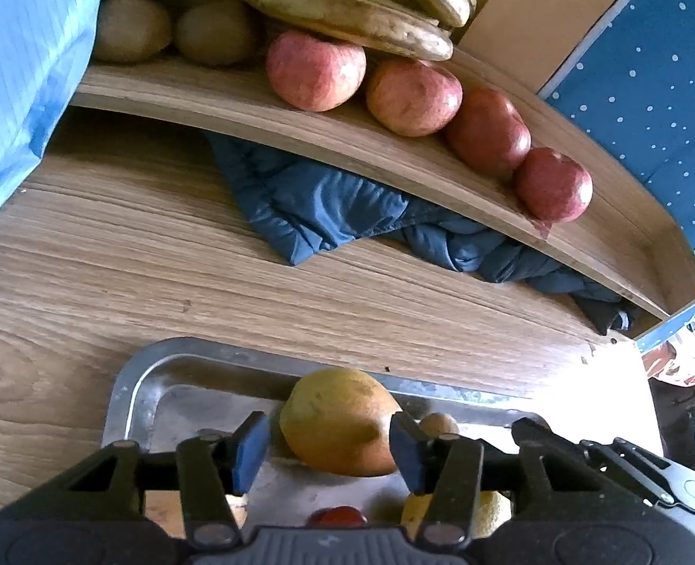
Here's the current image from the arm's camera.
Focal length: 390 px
Out of the pear at (341, 424) and the spot at pixel (200, 279), closest to the camera is the pear at (341, 424).
The real-world distance between the spot at pixel (42, 243) and the spot at pixel (200, 279) is approximately eleven centimetres.
Along the camera's viewing axis, the spot at pixel (647, 178) is thirty-five centimetres out.
Comparing how far the spot at pixel (549, 476) and the tray at (131, 408) are from the camera, the nearer is the spot at pixel (549, 476).
Of the spot at pixel (329, 532) and the spot at pixel (62, 394), the more remote from the camera is the spot at pixel (62, 394).
From the lens, the spot at pixel (144, 399) is about sixteen centimetres away.
In the real scene, the spot at pixel (62, 394) and the tray at (131, 408) are separated by four centimetres, point to point.
